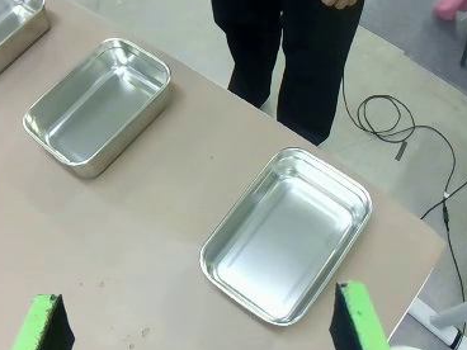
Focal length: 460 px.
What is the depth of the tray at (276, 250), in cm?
53.5
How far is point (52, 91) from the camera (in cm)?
58.6
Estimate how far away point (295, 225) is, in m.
0.533
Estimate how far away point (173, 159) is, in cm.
58.5
